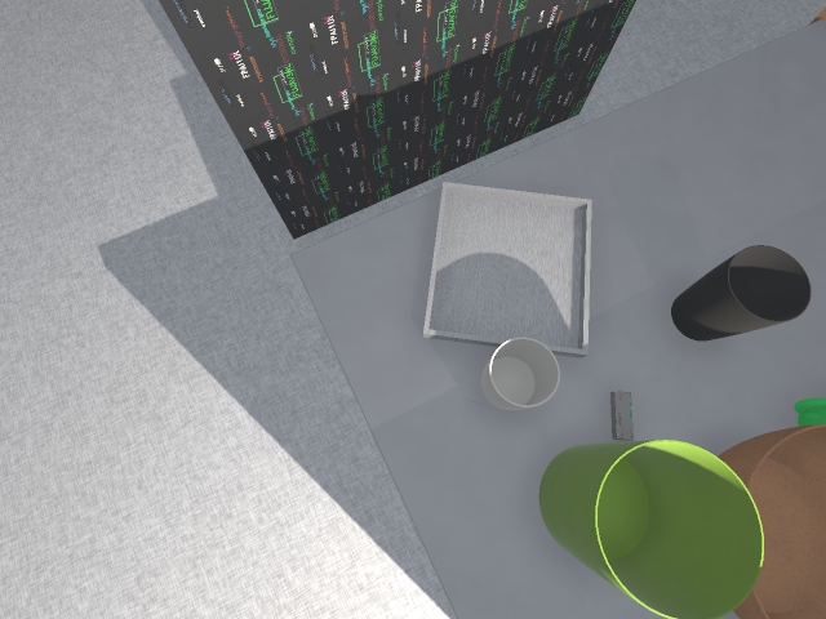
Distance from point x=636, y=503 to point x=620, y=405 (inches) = 4.4 inches
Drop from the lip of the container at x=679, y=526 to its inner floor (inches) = 6.8 inches
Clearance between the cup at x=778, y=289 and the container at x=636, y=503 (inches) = 6.6 inches
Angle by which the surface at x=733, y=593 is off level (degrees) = 90°
